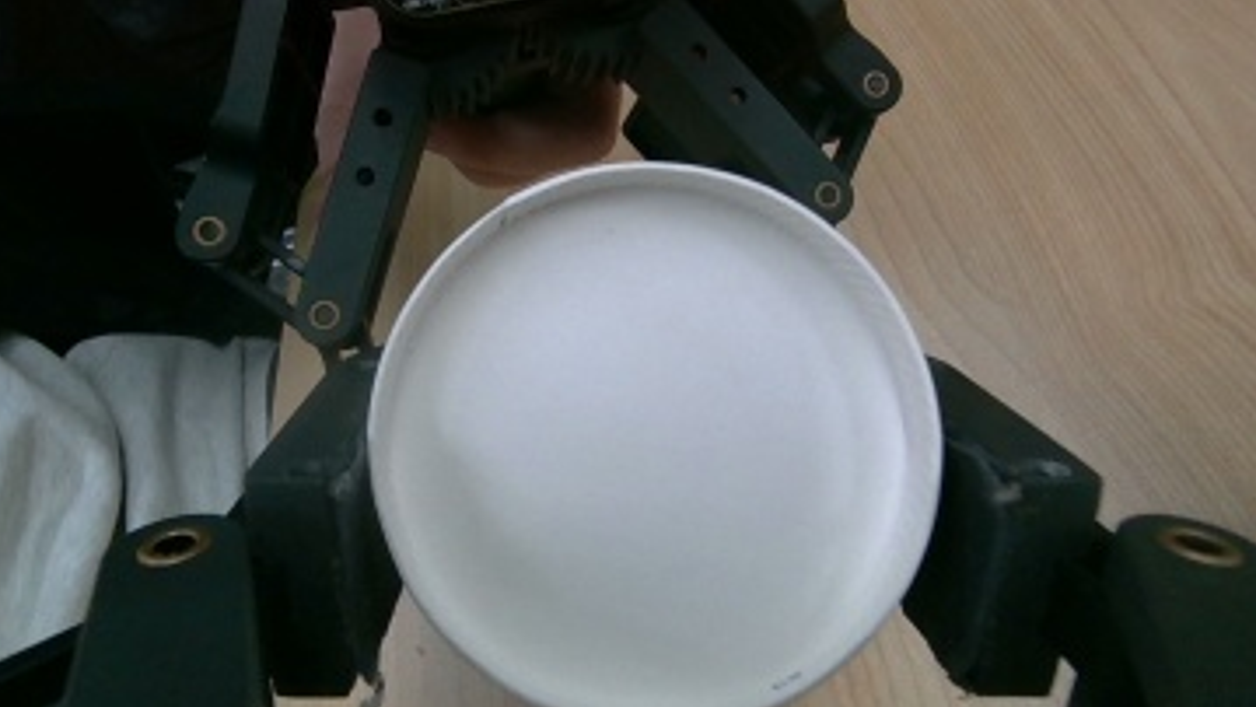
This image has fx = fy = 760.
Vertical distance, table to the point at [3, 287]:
1.4 in
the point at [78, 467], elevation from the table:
0.7 in
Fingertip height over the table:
4.6 in
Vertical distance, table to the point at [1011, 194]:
0.0 in
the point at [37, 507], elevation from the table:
0.8 in
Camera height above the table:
8.4 in
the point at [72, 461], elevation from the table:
0.7 in
